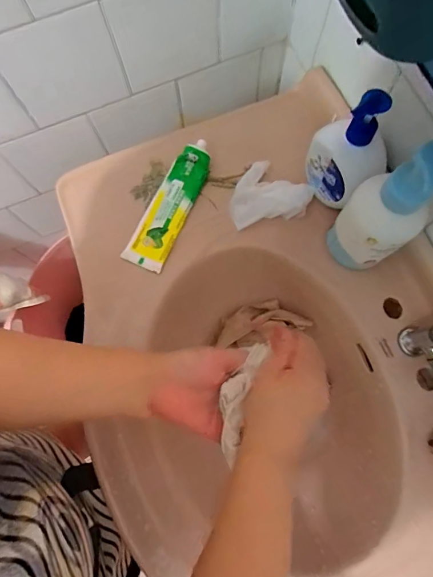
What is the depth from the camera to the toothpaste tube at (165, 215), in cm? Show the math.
Opposite edges: (202, 139), (139, 266)
Physical size across the view ≈ 19.9 cm
Size in pixels = √((202 − 139)² + (266 − 139)²) = 142 px
Focal length ≈ 360 px
Distance = focal length × physical size / size in pixels = 360 × 19.9 / 142 = 50.5 cm
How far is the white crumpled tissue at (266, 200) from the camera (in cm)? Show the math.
Opposite edges: (231, 197), (313, 197)
Physical size across the view ≈ 11.5 cm
Size in pixels = 313 − 231 = 82 px
Distance = focal length × physical size / size in pixels = 360 × 11.5 / 82 = 50.5 cm
